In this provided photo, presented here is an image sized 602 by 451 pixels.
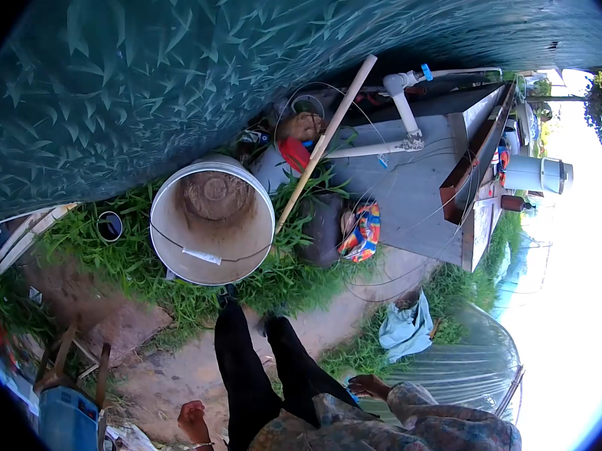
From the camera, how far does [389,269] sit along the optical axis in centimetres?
150.6

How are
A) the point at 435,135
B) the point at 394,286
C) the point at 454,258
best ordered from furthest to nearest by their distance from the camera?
the point at 394,286 → the point at 454,258 → the point at 435,135

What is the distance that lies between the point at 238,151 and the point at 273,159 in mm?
198

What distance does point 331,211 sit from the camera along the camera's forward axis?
2.960 feet

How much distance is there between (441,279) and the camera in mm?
1798

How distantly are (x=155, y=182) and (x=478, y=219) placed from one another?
39.56 inches

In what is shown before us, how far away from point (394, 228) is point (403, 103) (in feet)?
1.663

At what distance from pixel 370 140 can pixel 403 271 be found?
123.4cm

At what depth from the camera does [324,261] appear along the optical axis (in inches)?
38.66

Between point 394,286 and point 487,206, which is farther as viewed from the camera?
point 394,286

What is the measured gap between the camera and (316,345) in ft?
4.428

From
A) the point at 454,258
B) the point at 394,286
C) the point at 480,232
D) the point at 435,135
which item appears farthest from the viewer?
the point at 394,286

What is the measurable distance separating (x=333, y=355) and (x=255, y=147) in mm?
1318

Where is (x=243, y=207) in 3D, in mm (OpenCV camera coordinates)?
(-211, -64, 835)

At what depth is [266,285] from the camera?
98.1 cm

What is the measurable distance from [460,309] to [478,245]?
1.584 metres

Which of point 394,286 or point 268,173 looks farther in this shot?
point 394,286

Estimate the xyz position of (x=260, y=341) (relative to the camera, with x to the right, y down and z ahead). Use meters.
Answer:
(-0.222, 0.630, 1.133)

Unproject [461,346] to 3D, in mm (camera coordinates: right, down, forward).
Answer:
(1292, 1019, 1350)

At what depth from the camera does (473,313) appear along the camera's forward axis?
1.525 meters

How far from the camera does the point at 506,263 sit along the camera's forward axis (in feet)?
7.420

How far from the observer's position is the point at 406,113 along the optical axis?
1.588ft
